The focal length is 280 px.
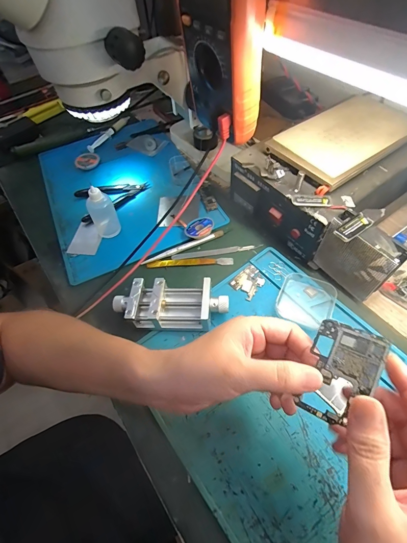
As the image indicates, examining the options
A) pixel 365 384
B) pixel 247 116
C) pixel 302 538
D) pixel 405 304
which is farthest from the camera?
pixel 405 304

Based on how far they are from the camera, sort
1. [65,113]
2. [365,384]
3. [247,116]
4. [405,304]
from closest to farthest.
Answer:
[365,384]
[247,116]
[405,304]
[65,113]

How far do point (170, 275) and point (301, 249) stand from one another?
182 millimetres

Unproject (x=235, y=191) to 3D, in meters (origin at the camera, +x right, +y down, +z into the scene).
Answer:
(0.048, -0.119, 0.423)

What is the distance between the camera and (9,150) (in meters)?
0.57

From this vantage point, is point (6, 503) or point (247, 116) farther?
point (6, 503)

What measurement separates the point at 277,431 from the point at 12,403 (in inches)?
47.73

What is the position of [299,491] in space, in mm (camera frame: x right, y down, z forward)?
(85, 195, 253)

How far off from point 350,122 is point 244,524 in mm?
474

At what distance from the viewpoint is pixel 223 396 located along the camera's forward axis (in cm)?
20.4

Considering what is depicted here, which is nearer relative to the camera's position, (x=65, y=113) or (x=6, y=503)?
(x=6, y=503)

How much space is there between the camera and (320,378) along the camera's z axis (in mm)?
205

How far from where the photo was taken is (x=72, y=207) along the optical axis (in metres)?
0.48

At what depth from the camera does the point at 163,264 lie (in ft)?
1.34

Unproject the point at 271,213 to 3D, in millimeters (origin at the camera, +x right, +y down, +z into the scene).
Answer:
(89, -77, 377)

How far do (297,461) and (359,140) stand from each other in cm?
37.9

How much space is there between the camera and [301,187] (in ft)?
1.13

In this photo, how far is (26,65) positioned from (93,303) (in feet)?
2.65

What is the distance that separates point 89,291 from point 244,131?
279 mm

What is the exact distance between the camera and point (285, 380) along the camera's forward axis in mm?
199

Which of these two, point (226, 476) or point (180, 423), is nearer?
point (226, 476)

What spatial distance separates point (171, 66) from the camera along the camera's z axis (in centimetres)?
36.4

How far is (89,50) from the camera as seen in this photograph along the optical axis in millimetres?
295
